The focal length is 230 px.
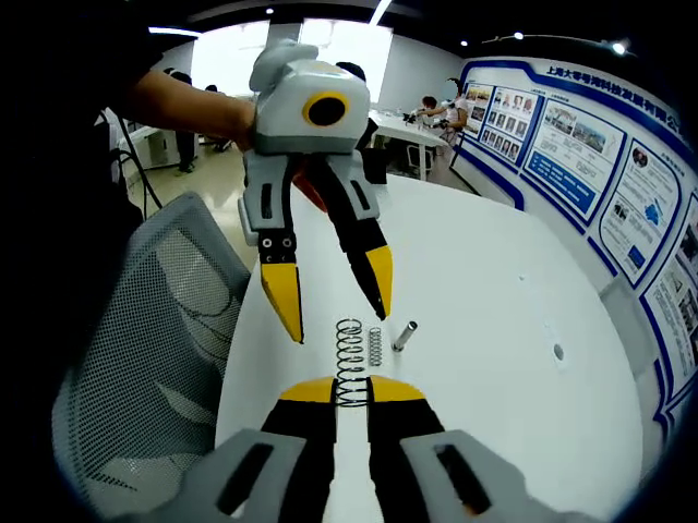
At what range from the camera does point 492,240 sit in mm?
570

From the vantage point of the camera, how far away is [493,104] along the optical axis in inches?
92.15

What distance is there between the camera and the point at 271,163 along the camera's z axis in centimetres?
13.9

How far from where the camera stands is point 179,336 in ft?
0.718

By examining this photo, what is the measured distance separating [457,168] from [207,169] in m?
4.132

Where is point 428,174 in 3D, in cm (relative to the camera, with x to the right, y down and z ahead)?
(86.8, -110.1, 240.5)

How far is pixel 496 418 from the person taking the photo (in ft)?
0.736

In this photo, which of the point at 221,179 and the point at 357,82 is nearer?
the point at 357,82

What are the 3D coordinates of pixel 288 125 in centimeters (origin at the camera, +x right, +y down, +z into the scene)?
(-4.0, -8.9, 11.8)

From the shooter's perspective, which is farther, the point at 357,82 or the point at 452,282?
the point at 452,282

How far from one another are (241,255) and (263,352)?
1.426 m

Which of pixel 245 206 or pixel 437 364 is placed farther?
pixel 437 364

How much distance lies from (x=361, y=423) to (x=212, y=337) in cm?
22.9

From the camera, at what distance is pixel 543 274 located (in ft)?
1.676

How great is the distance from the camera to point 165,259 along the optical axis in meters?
0.210

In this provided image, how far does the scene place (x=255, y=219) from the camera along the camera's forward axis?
5.05 inches

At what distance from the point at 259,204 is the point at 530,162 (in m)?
3.067
